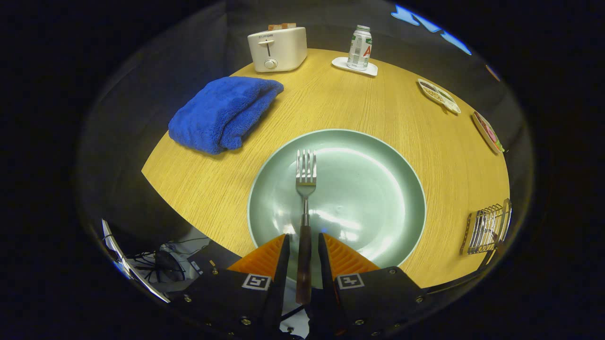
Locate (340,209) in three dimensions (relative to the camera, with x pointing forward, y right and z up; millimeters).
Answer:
(162, 37, -47)

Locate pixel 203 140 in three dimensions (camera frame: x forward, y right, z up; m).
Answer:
(0.159, -0.134, 0.048)

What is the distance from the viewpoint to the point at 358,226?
0.153 meters

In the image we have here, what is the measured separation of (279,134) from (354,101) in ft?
0.532

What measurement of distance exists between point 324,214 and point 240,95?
0.201 metres

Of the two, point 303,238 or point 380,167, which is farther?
point 380,167

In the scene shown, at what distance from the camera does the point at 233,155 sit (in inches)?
7.73

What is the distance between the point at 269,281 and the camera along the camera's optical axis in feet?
0.197

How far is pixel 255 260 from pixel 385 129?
263mm

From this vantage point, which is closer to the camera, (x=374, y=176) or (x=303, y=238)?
(x=303, y=238)

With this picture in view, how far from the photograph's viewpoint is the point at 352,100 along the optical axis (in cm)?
24.9

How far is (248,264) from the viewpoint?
8.1cm

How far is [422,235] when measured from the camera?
145mm

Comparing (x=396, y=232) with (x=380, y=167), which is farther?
(x=380, y=167)

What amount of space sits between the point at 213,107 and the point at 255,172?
0.396 ft

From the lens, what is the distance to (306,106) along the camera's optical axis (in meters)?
0.239

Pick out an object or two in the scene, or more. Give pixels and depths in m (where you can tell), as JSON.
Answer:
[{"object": "wire cutlery holder", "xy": [487, 229]}, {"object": "green plate", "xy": [378, 189], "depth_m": 0.169}, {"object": "wooden table", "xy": [359, 104], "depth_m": 0.245}]

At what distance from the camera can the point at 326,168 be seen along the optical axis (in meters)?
0.180
